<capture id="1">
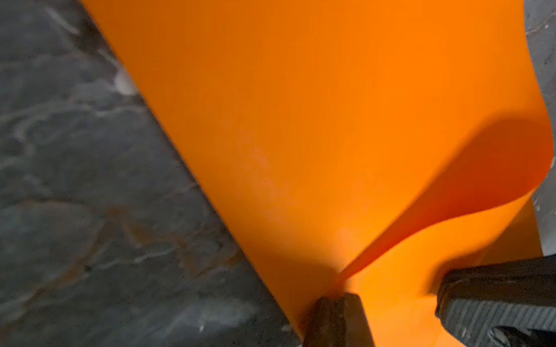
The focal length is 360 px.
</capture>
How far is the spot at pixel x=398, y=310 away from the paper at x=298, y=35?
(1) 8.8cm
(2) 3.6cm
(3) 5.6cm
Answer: 1
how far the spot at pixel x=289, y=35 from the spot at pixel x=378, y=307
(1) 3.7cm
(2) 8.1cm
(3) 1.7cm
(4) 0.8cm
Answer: 2
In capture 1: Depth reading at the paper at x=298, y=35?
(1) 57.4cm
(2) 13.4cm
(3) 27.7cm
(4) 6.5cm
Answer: 4
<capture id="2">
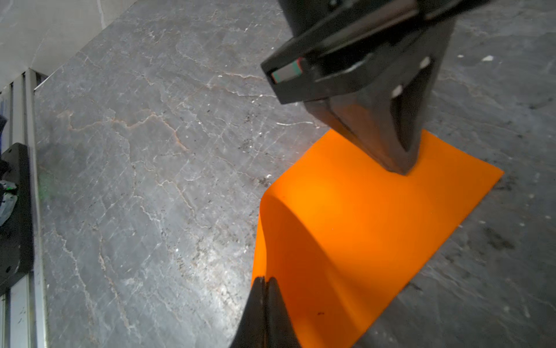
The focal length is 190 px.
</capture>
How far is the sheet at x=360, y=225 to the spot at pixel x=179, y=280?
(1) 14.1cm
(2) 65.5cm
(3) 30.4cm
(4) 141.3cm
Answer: 1
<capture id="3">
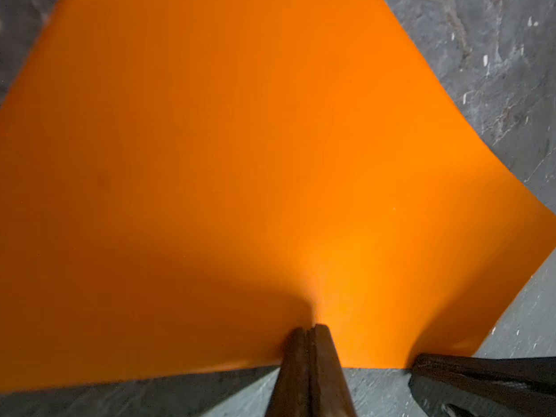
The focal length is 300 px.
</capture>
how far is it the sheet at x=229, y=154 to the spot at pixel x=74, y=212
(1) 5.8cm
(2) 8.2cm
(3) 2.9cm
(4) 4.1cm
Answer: 3
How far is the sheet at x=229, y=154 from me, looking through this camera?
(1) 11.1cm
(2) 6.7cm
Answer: 2
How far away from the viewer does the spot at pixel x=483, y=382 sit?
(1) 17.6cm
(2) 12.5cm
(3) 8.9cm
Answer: 2
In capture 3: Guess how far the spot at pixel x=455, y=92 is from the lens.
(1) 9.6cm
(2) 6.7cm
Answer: 1
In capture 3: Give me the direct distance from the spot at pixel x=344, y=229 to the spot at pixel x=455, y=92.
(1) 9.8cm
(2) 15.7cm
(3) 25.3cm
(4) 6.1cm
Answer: 4
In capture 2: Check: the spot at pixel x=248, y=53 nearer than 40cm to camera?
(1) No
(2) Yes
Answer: 2
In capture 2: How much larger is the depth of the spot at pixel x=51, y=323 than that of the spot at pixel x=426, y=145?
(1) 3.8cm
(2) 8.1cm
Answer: 1
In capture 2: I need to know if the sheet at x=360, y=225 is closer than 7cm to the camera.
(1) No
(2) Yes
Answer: 1
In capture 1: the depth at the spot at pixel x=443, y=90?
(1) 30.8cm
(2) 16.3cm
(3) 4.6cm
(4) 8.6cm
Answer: 4
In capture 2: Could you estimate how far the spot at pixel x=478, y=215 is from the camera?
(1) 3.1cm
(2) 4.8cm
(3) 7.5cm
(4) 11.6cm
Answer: 4
